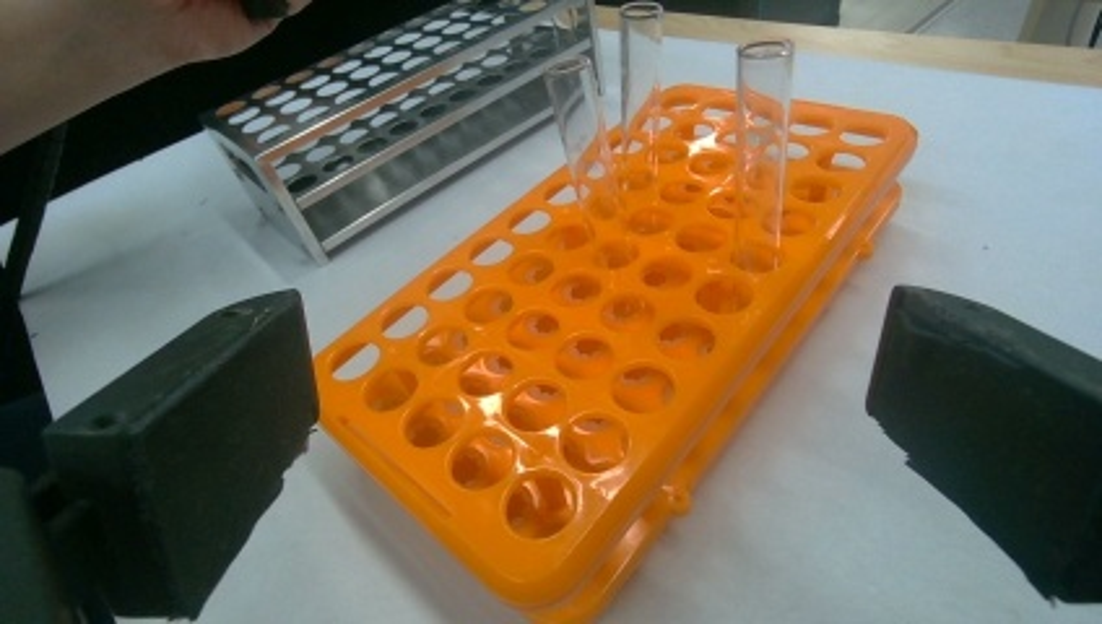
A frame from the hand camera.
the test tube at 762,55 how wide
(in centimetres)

1.3 cm

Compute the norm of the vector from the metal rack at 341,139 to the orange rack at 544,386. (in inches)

8.9 in

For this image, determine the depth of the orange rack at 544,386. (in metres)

0.174 m

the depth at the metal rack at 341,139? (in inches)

12.7 in

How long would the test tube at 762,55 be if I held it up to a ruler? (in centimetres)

7.0 cm

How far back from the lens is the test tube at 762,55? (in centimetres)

15.4 cm

